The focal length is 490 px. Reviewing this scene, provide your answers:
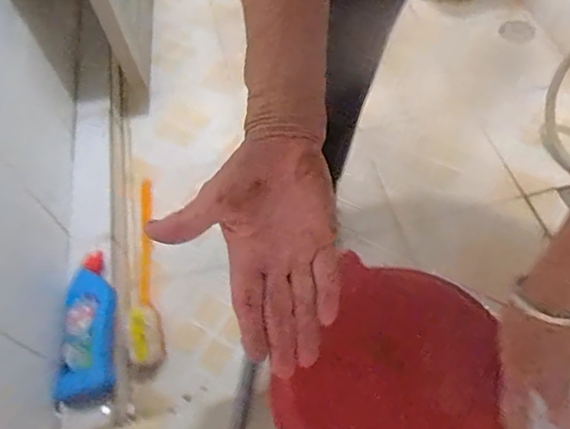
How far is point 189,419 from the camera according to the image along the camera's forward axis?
30.63 inches

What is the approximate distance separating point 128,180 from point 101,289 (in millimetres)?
331

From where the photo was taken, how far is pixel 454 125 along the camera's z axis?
1079 mm

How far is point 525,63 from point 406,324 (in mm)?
886

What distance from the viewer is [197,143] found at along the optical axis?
115.1 centimetres

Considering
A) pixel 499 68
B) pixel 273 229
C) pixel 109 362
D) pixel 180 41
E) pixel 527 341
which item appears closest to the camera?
pixel 273 229

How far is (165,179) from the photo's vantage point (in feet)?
3.608

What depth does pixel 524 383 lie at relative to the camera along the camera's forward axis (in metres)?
0.410

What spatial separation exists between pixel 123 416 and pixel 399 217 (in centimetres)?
62.8

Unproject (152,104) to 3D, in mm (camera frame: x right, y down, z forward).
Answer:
(-311, -259, 1141)

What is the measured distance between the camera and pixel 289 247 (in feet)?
1.137

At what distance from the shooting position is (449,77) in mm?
1124

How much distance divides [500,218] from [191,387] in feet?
2.194

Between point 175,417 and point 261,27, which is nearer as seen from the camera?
point 261,27

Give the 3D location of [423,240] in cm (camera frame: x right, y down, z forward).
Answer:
(28.0, 5.2, 98.1)

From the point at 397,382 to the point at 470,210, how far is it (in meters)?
0.612

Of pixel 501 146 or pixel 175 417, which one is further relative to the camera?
pixel 501 146

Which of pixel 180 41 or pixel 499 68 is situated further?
pixel 180 41

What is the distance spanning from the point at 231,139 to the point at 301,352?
0.871 meters

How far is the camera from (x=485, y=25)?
1.151 metres

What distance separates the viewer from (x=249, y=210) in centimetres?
34.1

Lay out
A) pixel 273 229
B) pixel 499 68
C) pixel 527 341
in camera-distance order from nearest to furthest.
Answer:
pixel 273 229 → pixel 527 341 → pixel 499 68

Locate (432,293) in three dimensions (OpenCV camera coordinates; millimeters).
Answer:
(151, 81, 498)
